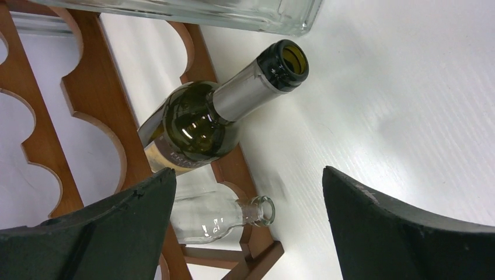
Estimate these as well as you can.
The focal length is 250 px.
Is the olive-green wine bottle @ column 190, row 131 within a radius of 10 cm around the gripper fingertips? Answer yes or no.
Yes.
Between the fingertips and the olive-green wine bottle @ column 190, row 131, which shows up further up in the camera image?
The olive-green wine bottle @ column 190, row 131.
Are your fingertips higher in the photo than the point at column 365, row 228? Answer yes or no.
Yes.
